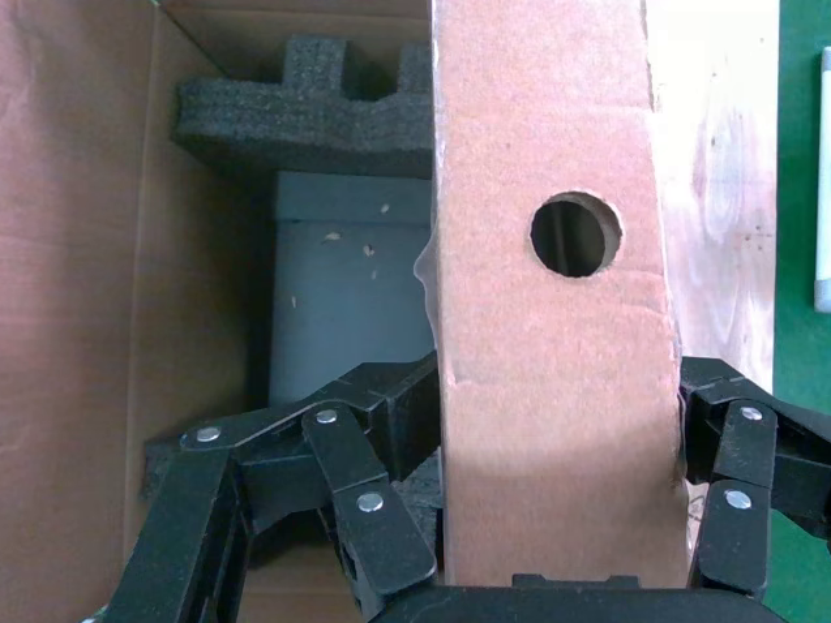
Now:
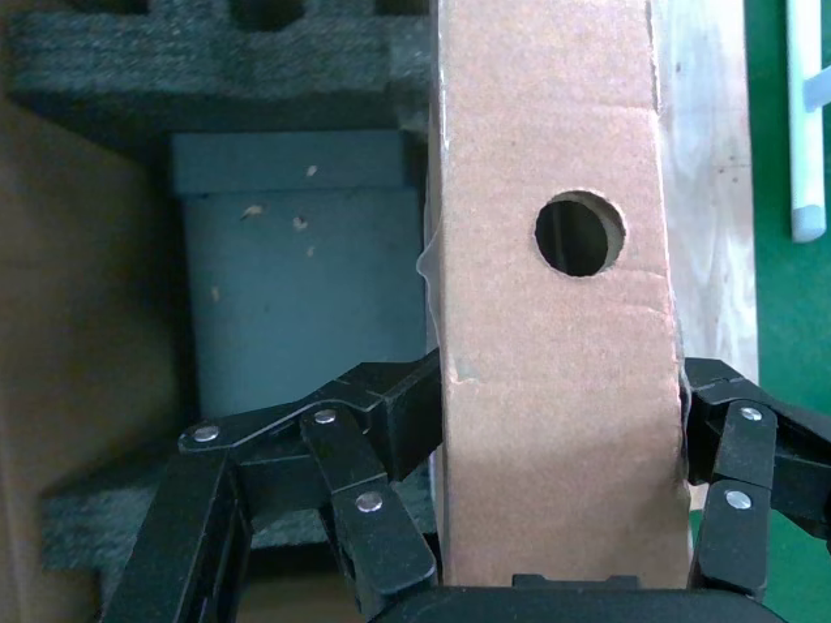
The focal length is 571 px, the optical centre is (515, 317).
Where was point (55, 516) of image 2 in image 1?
[155, 459]
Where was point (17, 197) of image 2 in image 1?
[165, 211]
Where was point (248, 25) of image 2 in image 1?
[353, 95]
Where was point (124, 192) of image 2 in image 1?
[232, 212]
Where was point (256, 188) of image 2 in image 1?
[338, 219]
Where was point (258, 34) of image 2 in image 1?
[359, 102]
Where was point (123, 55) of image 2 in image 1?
[259, 112]
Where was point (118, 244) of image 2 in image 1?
[222, 253]
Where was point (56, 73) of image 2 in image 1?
[209, 122]
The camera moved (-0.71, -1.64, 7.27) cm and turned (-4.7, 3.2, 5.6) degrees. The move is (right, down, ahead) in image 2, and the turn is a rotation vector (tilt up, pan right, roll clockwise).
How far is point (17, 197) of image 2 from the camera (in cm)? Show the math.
Same point in image 1: (165, 211)
Lens distortion: small
With the camera's turn undone = (165, 211) rotated by (4.7, -3.2, -5.6) degrees = (101, 195)
Parallax in x = 101 - 17 = 84 px
Pixels from centre = 101 - 515 = -414 px
Depth = (focal length × move right - pixels from centre × move ahead) / parallax = (571 × (-0.71) - (-414) × 7.27) / 84 = (-405.41 - (-3009.78)) / 84 = 2604.37 / 84 = 31.0 cm
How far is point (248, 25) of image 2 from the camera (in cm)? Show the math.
Same point in image 1: (353, 95)
Lens distortion: small
With the camera's turn undone = (353, 95) rotated by (4.7, -3.2, -5.6) degrees = (287, 54)
Parallax in x = 287 - 248 = 39 px
Pixels from centre = 287 - 515 = -228 px
Depth = (focal length × move right - pixels from centre × move ahead) / parallax = (571 × (-0.71) - (-228) × 7.27) / 39 = (-405.41 - (-1657.56)) / 39 = 1252.15 / 39 = 32.1 cm
